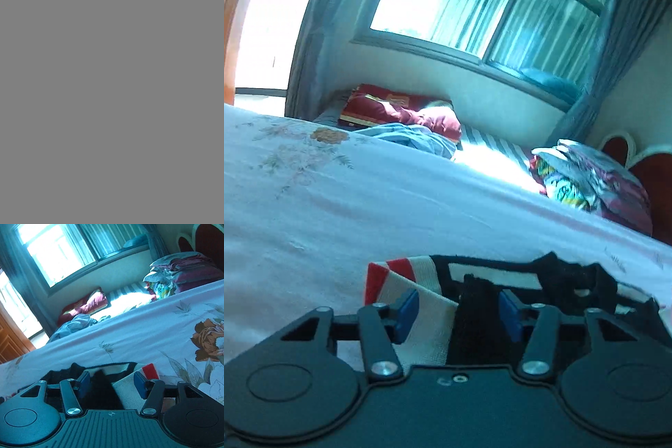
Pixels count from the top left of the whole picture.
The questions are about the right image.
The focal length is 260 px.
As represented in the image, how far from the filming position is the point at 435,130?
1.215m

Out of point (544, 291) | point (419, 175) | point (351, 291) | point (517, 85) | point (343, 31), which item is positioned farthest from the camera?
point (517, 85)

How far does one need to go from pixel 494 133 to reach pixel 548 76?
77.5 centimetres

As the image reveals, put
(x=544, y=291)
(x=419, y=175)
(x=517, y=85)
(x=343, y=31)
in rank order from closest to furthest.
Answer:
1. (x=544, y=291)
2. (x=419, y=175)
3. (x=343, y=31)
4. (x=517, y=85)

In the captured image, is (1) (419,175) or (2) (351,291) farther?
(1) (419,175)

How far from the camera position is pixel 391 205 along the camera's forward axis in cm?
28.7

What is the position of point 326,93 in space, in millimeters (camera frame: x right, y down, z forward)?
(-818, -873, 1425)

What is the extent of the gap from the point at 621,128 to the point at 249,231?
2254mm

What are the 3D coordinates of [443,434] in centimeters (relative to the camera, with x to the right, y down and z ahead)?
(-0.1, 4.2, 3.9)

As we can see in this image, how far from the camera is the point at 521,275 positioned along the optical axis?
10.58 inches

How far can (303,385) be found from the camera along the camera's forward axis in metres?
0.047

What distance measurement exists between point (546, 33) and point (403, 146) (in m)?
1.808

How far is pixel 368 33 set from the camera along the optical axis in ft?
4.206

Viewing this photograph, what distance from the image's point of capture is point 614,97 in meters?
1.504

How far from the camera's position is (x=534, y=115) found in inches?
66.51

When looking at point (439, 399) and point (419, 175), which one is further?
point (419, 175)

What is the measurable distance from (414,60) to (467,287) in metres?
1.643

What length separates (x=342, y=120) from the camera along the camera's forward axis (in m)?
1.031

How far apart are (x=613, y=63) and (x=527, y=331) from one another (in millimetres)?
2064

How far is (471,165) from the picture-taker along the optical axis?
1.174 metres

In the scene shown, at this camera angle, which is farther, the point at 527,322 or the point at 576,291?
the point at 576,291

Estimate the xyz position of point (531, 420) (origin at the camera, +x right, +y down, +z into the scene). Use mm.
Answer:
(17, 41, 40)

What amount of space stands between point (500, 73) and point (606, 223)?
57.20 inches
